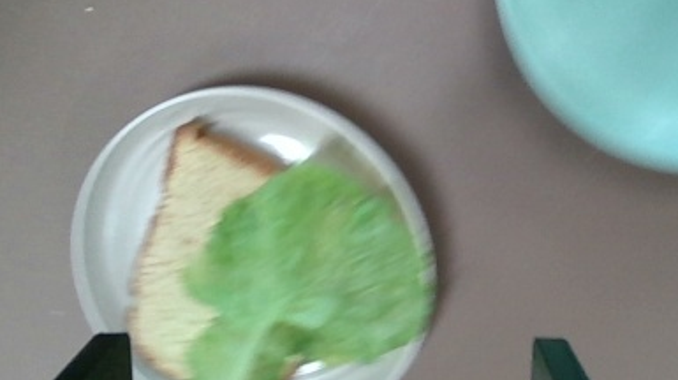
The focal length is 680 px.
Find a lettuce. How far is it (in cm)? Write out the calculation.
Pixel: (312, 270)
Edge pixels: (190, 369), (399, 216)
Span in pixels = sqrt((399 - 190)^2 + (369 - 216)^2) = 259 px
Actual span ≈ 13.7 cm
Distance = focal length * actual span / span in pixels = 680 * 13.7 / 259 = 36.0 cm
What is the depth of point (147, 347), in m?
0.381
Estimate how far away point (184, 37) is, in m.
0.373
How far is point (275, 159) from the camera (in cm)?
36.4
